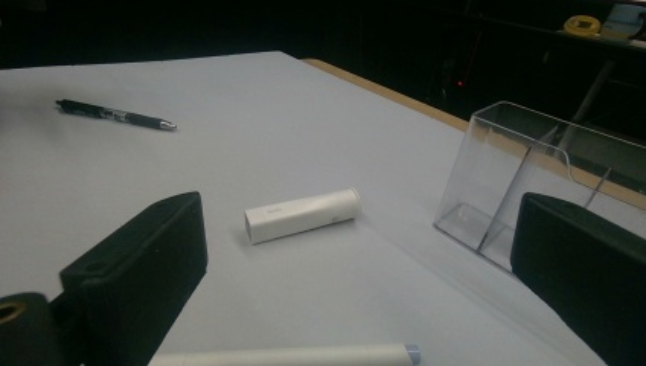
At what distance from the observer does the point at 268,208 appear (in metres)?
0.246

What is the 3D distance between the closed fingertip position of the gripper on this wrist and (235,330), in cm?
12.0

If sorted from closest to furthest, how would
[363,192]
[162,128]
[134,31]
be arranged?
[363,192]
[162,128]
[134,31]

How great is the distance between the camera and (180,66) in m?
0.561

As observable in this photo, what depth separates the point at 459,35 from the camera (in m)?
1.928

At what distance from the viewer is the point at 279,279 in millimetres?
218

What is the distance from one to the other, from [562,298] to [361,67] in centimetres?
166.5

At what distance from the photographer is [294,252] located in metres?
0.240

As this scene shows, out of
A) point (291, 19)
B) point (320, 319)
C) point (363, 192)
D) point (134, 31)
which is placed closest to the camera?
point (320, 319)

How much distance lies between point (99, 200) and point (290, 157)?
0.173 meters

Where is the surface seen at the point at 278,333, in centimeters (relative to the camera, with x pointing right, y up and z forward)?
(-2.5, -8.5, 18.6)

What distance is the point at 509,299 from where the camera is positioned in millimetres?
224

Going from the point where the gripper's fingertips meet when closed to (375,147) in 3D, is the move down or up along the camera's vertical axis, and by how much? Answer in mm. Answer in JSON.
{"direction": "up", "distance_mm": 49}

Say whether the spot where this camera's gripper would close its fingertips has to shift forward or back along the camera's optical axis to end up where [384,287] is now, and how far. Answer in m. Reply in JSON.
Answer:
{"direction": "forward", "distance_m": 0.109}

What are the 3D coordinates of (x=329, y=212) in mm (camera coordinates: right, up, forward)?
(5, -23, 257)

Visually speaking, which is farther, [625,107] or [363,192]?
[625,107]

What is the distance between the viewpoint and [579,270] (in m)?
0.070

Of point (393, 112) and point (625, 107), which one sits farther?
point (625, 107)

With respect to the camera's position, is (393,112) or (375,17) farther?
(375,17)

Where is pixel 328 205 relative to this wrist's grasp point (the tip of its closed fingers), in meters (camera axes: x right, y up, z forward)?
(-0.005, -0.011, 0.145)

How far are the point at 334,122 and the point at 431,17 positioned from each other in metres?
1.003

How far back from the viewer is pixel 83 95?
1.377ft

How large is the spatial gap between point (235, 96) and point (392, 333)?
1.290 ft

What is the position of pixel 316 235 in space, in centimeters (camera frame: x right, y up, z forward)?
(-0.5, -4.1, 25.6)

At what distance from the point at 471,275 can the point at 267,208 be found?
15.7 centimetres

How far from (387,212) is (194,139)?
0.221 m

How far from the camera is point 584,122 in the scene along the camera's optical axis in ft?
4.656
